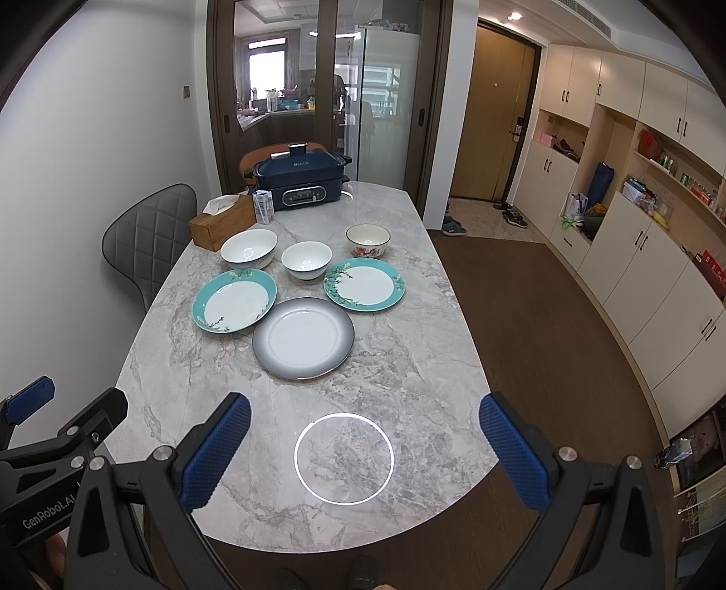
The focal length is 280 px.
The spot at column 539, row 245 — depth? I need it in m. Number only. -> 2.44
quick q: the spot at column 423, row 289 farther from cam than the spot at column 406, row 233? -> No
Could you estimate how far the spot at column 344, row 204 is from the camera? I need it in m. Number only. -> 0.98
For this image, determine the depth of the spot at column 513, row 110. I need it in m. Number only. -> 2.19
